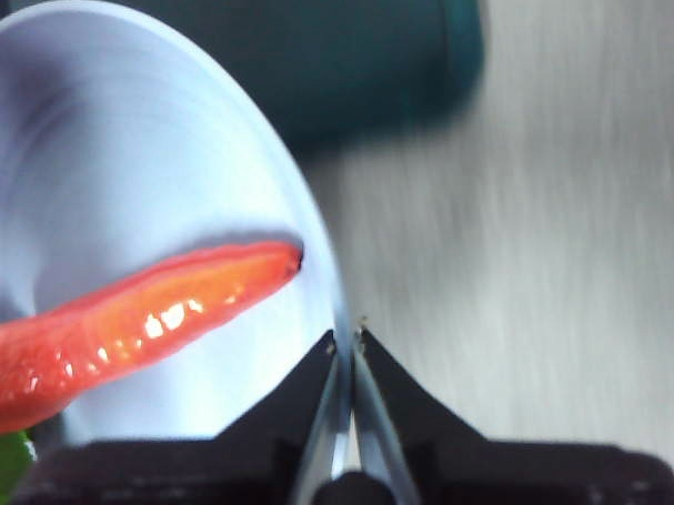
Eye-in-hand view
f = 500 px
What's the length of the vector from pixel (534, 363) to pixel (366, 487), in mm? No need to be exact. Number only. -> 131
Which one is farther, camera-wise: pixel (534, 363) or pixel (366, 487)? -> pixel (534, 363)
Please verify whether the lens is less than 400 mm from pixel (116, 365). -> Yes
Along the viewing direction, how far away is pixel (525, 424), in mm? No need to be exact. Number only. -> 186
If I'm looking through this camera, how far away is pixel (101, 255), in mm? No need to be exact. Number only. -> 188
